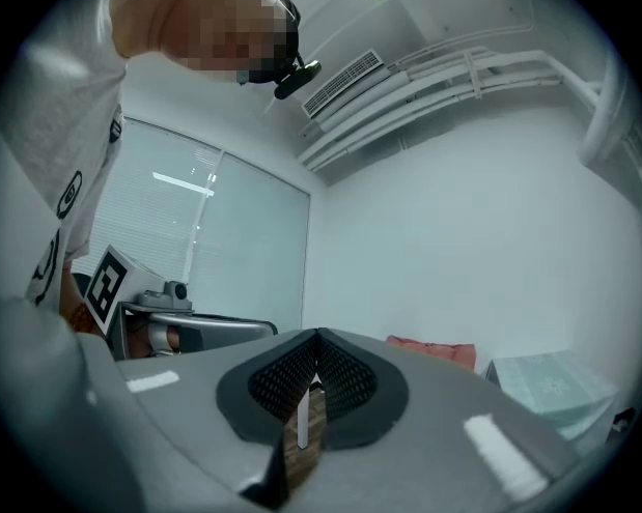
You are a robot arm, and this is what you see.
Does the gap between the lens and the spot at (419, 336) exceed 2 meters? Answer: No.
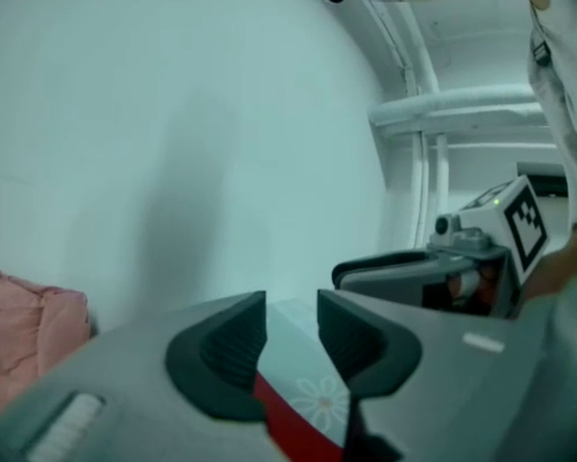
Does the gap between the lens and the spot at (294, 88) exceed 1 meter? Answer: No.
